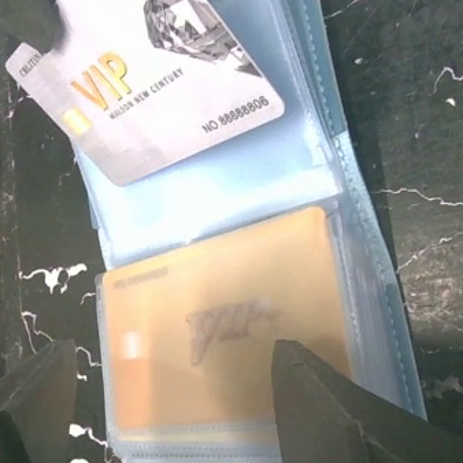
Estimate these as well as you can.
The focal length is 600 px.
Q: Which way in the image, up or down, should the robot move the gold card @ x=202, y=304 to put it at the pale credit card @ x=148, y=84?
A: up
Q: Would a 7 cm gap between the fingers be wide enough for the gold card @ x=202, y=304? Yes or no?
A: yes
